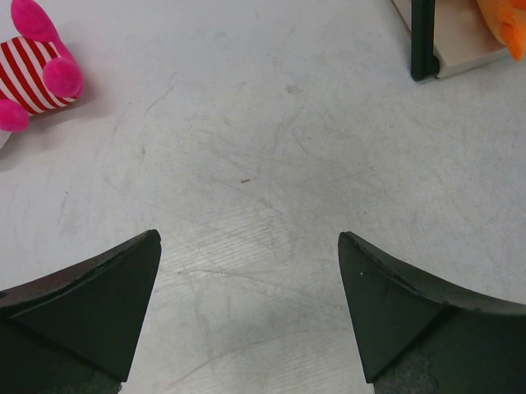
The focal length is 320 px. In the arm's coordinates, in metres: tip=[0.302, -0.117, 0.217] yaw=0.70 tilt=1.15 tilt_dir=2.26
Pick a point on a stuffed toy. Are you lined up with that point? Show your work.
Stuffed toy: pixel (505, 16)
Where the gripper would land, going straight down: (253, 266)
Gap right in the image ≈ 0.256 m
Gap up in the image ≈ 0.255 m
Image right, in the arm's axes = (cos(yaw), sin(yaw)) = (cos(0.70), sin(0.70)) = (0.765, 0.644)
Image up, in the arm's axes = (-sin(yaw), cos(yaw)) = (-0.644, 0.765)
Move = gap right × image right + gap up × image up = 0.256 × (0.765, 0.644) + 0.255 × (-0.644, 0.765) = (0.032, 0.360) m
New position = tip + move = (0.302, -0.117) + (0.032, 0.360) = (0.334, 0.243) m
Length of the move = √(0.032² + 0.360²) = 0.361 m
Lined up (within 0.02 m)? 0.361 ≥ 0.02, so no
